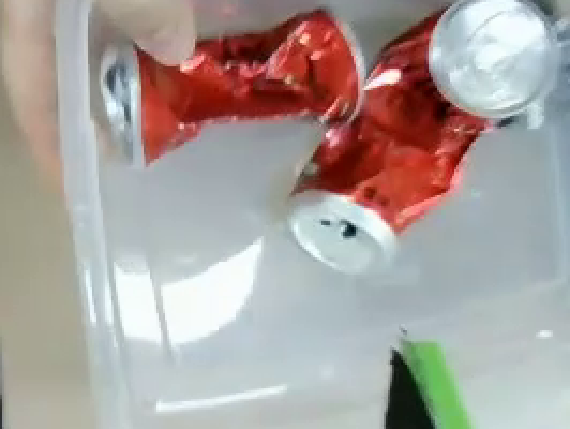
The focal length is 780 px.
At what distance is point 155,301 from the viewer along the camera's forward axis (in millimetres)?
324

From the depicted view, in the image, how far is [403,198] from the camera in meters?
0.327

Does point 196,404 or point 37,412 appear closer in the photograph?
point 196,404

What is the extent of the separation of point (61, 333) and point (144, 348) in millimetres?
122

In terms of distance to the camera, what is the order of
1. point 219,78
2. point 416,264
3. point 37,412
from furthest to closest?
point 37,412 > point 416,264 > point 219,78

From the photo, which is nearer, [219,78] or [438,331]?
[219,78]

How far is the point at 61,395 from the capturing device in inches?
16.72

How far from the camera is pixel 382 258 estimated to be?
0.332 m

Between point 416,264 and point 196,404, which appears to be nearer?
point 196,404

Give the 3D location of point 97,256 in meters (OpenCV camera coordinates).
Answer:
(-0.054, 0.012, 0.219)

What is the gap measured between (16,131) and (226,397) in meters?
0.192

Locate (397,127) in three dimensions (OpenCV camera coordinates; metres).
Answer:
(0.049, -0.037, 0.331)

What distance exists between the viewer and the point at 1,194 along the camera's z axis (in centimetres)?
40.8

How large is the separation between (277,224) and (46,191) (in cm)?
15.2

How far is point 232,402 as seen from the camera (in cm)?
33.6

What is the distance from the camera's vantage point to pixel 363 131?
32.9 centimetres

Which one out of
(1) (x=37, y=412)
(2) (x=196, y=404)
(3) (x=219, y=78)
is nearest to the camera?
(3) (x=219, y=78)

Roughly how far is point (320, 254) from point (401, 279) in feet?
0.171

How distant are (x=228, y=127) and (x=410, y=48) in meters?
0.087

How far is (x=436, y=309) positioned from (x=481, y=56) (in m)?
0.128

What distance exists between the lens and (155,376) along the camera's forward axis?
0.326 m

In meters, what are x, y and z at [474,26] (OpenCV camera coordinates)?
(0.081, -0.077, 0.314)

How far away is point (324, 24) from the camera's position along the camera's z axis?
0.304 meters
